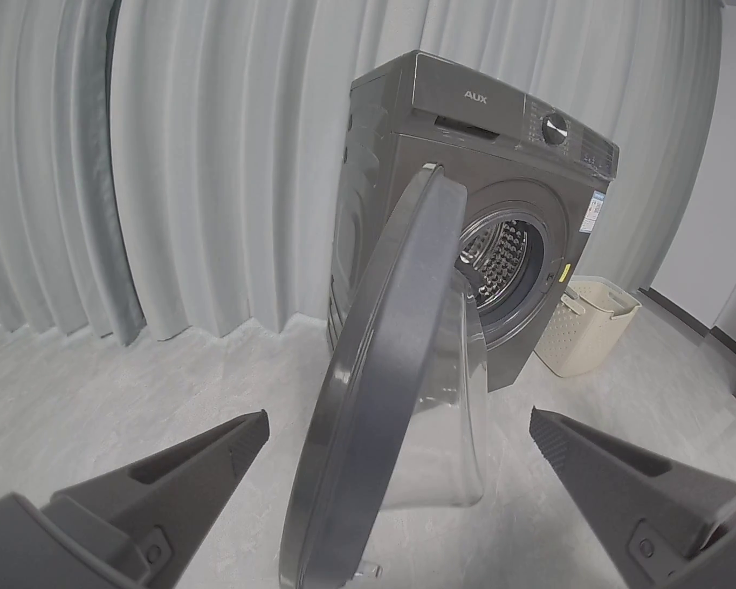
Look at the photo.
lens-to-surface at (609,286) distance: 100.9cm
depth at the surface at (475,83): 33.3cm
the surface at (385,22) range from camera: 59.6cm
the surface at (355,147) depth from viewpoint: 57.8cm
measured distance the surface at (464,40) to the surface at (475,83): 60.7cm
the surface at (274,494) or the surface at (464,40) nearer camera: the surface at (274,494)
